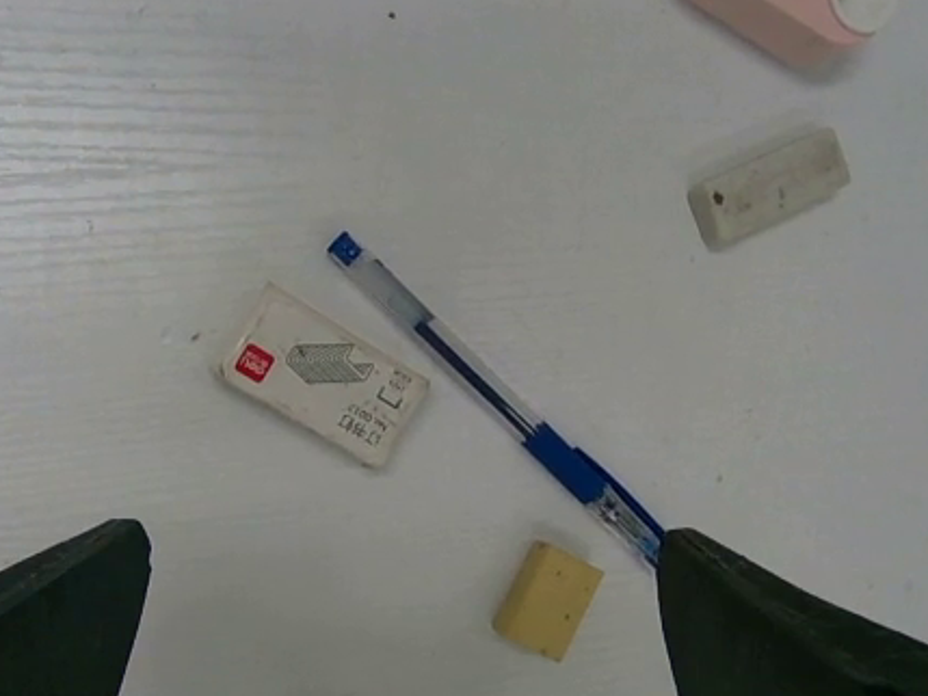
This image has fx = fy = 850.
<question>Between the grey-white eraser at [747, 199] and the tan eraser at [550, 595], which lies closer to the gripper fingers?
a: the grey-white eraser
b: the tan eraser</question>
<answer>b</answer>
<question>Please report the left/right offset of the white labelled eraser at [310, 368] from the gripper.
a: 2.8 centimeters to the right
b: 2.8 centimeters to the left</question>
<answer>b</answer>
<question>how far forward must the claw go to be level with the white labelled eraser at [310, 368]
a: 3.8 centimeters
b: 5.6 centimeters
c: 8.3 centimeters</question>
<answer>c</answer>
